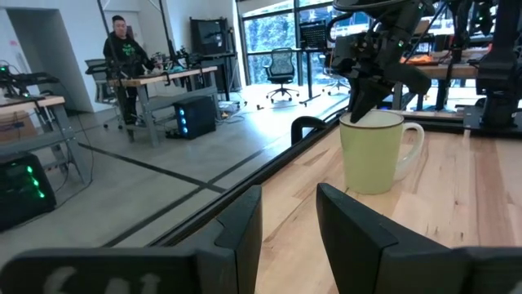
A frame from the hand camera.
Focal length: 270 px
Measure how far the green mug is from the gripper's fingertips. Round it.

33 centimetres.

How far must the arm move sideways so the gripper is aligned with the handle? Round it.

23 centimetres to the right.

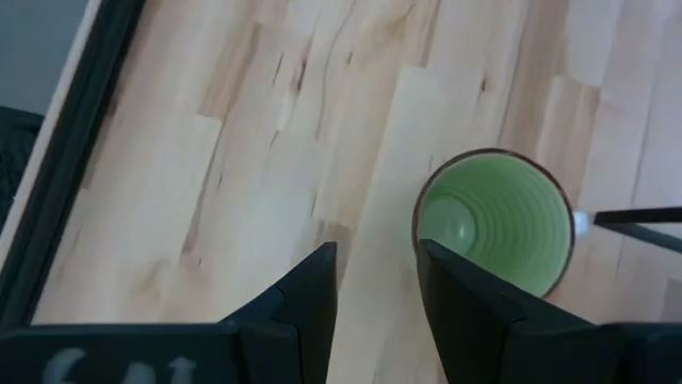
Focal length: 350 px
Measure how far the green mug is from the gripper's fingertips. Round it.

16 centimetres.

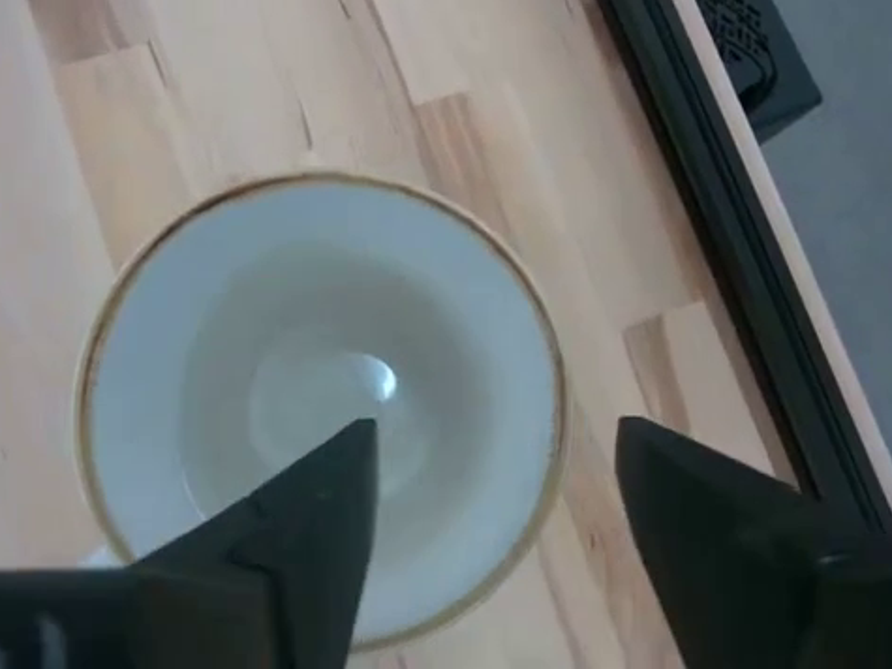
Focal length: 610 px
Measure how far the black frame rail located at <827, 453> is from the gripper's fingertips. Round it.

20 centimetres.

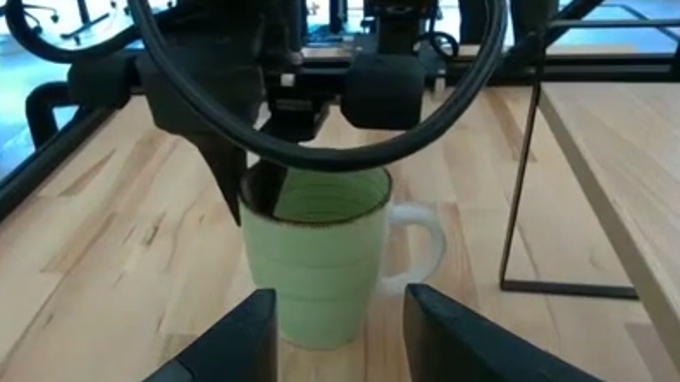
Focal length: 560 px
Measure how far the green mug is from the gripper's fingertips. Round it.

17 centimetres.

